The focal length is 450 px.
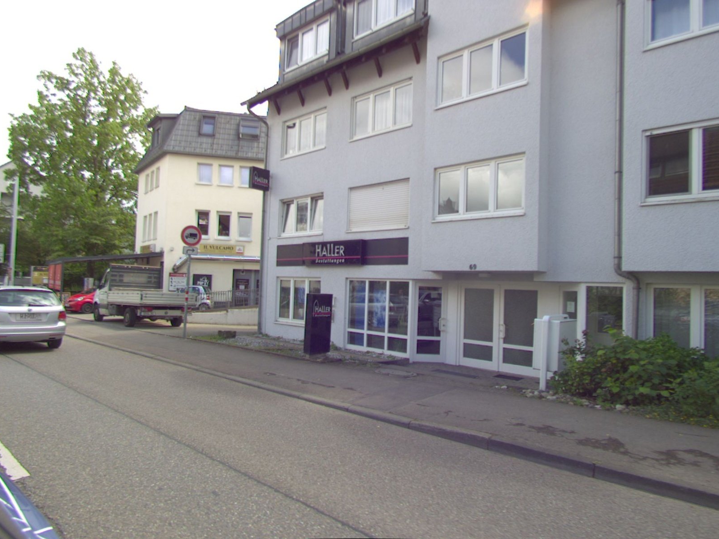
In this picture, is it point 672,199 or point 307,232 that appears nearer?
point 672,199

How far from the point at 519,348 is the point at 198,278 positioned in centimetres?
2129

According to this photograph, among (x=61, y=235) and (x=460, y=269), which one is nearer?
(x=460, y=269)

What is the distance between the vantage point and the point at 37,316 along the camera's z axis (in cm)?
979

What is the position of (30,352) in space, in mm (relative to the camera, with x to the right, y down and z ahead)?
(-7444, 1824, 10197)

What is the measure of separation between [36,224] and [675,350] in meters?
41.9

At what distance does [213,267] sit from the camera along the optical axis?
1068 inches

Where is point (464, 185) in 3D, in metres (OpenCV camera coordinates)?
(2.35, -1.84, 10.02)

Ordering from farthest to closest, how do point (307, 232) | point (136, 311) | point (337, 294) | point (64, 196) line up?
point (64, 196)
point (136, 311)
point (307, 232)
point (337, 294)

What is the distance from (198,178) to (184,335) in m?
15.7

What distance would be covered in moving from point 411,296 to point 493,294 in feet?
6.67

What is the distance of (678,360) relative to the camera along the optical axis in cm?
599

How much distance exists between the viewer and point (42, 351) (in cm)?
1040

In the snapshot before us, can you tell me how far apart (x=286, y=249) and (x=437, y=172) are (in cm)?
626

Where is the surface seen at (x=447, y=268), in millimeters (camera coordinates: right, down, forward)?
(1994, -20, 10143)

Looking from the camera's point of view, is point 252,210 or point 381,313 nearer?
point 381,313

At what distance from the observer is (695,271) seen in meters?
7.49

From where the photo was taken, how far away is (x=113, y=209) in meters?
35.1

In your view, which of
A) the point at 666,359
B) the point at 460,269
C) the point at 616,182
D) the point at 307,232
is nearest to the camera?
the point at 666,359

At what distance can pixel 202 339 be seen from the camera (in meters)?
13.5

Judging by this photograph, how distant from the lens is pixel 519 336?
10278mm

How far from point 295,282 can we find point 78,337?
6510 mm

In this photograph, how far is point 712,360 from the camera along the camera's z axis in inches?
255
